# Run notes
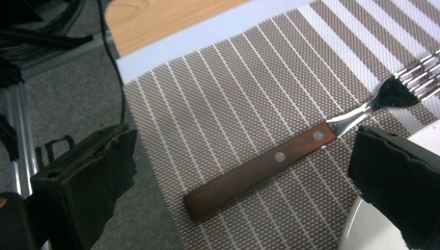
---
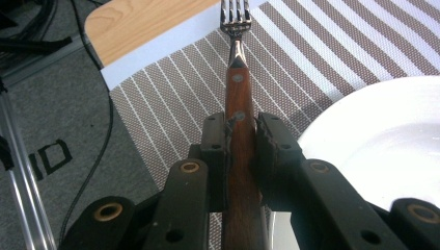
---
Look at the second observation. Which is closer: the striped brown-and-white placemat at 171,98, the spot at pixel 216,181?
the spot at pixel 216,181

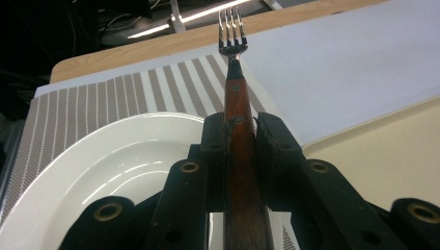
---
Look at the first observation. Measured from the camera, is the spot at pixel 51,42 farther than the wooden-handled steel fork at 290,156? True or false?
true

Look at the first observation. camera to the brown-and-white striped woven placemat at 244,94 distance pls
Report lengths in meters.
0.158 metres

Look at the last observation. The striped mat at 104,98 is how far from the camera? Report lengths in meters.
0.305 metres

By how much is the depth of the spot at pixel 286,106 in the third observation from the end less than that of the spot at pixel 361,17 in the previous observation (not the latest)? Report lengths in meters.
0.053 metres

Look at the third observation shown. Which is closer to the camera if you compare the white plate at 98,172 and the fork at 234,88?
the fork

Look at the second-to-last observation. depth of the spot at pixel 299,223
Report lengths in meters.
0.072 metres

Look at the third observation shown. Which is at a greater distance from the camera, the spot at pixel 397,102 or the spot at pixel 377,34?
the spot at pixel 377,34

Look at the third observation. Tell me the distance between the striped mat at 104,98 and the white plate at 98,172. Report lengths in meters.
0.130 metres

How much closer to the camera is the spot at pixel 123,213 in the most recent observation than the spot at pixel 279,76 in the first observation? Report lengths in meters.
0.102 metres

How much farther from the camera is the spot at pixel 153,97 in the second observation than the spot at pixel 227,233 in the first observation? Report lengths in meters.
0.067 metres

